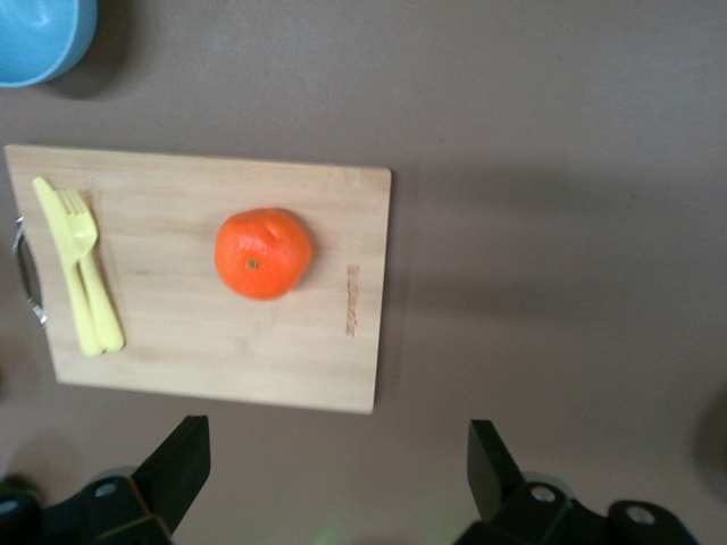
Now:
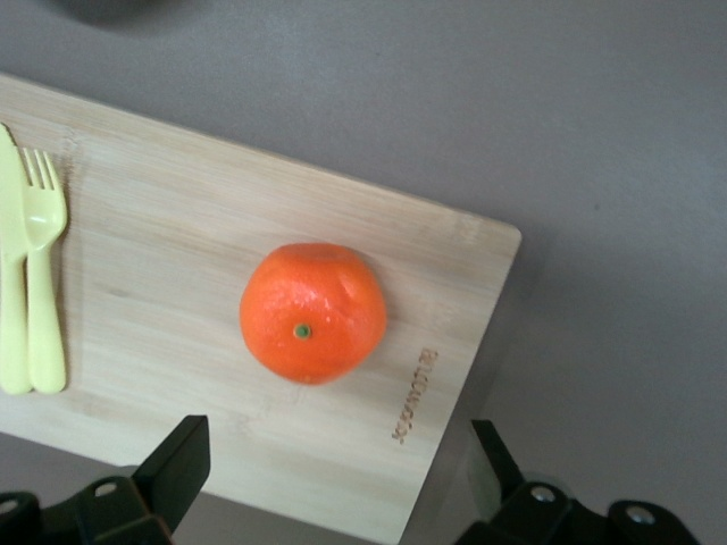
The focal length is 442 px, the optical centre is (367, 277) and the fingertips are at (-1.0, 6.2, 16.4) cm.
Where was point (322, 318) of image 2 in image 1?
[260, 253]
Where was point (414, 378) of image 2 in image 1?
[348, 288]
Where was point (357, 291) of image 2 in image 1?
[279, 232]
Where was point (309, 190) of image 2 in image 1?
[243, 175]
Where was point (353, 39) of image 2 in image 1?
[248, 67]
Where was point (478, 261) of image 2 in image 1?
[367, 197]
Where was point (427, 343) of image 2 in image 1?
[350, 261]
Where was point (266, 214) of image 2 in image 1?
[220, 198]
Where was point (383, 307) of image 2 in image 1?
[307, 241]
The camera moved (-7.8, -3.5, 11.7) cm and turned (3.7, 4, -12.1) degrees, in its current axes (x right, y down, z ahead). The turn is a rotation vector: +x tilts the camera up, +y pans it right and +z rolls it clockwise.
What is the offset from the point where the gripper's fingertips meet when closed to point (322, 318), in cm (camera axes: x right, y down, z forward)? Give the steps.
Same point in image 1: (260, 253)
Lens distortion: small
Corrected for the turn = (260, 253) rotated by (-3.7, -4, 12.1) degrees = (232, 256)
Parallax in x = 232 - 322 = -90 px
Pixels from centre = 232 - 367 = -135 px
Depth = (focal length * move right - pixels from centre * move ahead) / parallax = (442 * (-7.8) - (-135) * 11.7) / (-90) = (-3447.6 - (-1579.5)) / (-90) = -1868.1 / (-90) = 20.8 cm
Right of the camera = (x - centre x) * depth / focal length = (322 - 367) * 20.8 / 442 = -2.1 cm
Down from the camera = (y - centre y) * depth / focal length = (318 - 277) * 20.8 / 442 = 1.9 cm
From the fingertips = (right, down, depth) - fingertips = (-2.1, 1.9, 20.8) - (-1.0, 6.2, 16.4) = (-1.1, -4.3, 4.4) cm
Between the fingers? no
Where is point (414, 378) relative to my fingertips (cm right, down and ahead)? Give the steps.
Same point in image 1: (348, 288)
Lens distortion: small
Corrected for the turn = (348, 288) rotated by (-3.7, -4, 12.1) degrees = (312, 309)
Parallax in x = 312 - 414 = -102 px
Pixels from centre = 312 - 367 = -55 px
Depth = (focal length * move right - pixels from centre * move ahead) / parallax = (442 * (-7.8) - (-55) * 11.7) / (-102) = (-3447.6 - (-643.5)) / (-102) = -2804.1 / (-102) = 27.5 cm
Right of the camera = (x - centre x) * depth / focal length = (414 - 367) * 27.5 / 442 = 2.9 cm
Down from the camera = (y - centre y) * depth / focal length = (378 - 277) * 27.5 / 442 = 6.3 cm
From the fingertips = (right, down, depth) - fingertips = (2.9, 6.3, 27.5) - (-1.0, 6.2, 16.4) = (3.9, 0.1, 11.1) cm
Between the fingers? no
